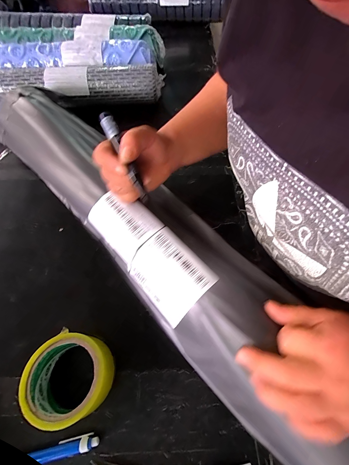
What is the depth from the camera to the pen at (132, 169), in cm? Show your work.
Edge pixels: (102, 112), (146, 199)
Physical size parallel to the image plane ≈ 11.6 cm
Size in the image = √((146 - 102)² + (199 - 112)²) = 97 px
Focal length ≈ 220 px
Distance from the camera = focal length × physical size / size in the image = 220 × 11.6 / 97 = 26.3 cm
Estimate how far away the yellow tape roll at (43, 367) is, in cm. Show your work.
Edge pixels: (63, 328), (63, 430)
Physical size parallel to the image plane ≈ 12.9 cm
Size in the image = 430 - 328 = 102 px
Distance from the camera = focal length × physical size / size in the image = 220 × 12.9 / 102 = 27.8 cm
